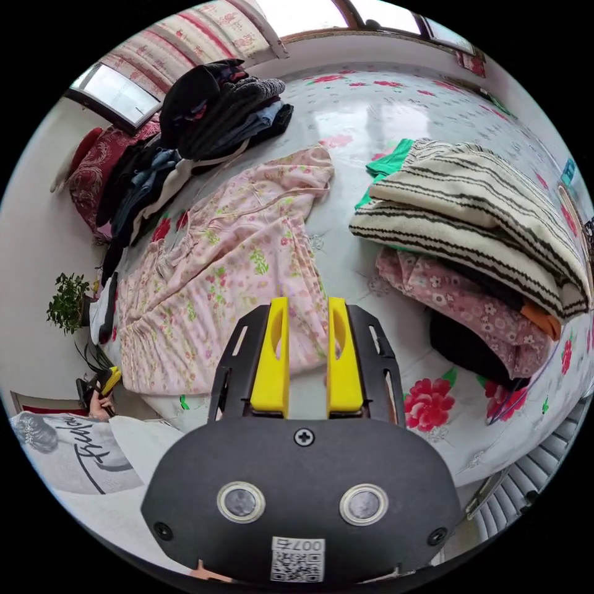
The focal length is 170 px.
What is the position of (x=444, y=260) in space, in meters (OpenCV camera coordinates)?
(0.150, -0.043, 0.137)

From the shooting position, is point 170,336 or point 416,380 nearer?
point 416,380

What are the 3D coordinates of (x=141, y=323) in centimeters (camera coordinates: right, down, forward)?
(-42.3, 5.4, 35.5)

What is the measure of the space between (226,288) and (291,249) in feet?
0.430

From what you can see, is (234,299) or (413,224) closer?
(413,224)

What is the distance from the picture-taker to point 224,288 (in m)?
0.285

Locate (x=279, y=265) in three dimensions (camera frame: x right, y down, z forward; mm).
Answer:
(-26, -55, 247)

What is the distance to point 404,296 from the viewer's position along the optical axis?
0.203m

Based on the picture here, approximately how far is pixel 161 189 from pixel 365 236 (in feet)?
2.516

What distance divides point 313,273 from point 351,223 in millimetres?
83

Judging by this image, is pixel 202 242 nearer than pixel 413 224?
No

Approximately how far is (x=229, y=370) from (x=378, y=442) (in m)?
0.066

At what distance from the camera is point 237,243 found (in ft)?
0.978

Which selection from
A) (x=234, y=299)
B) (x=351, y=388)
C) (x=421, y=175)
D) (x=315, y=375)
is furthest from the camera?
(x=234, y=299)

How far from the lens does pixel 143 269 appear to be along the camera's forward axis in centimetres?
46.6

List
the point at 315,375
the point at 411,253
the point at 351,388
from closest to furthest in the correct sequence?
1. the point at 351,388
2. the point at 411,253
3. the point at 315,375

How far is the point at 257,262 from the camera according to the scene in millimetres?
268

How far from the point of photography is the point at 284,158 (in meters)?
0.297

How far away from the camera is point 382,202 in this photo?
0.170 m

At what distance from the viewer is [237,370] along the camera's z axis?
71 mm

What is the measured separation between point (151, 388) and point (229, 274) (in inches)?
14.54

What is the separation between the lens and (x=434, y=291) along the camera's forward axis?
138 millimetres

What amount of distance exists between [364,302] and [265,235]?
7.13 inches
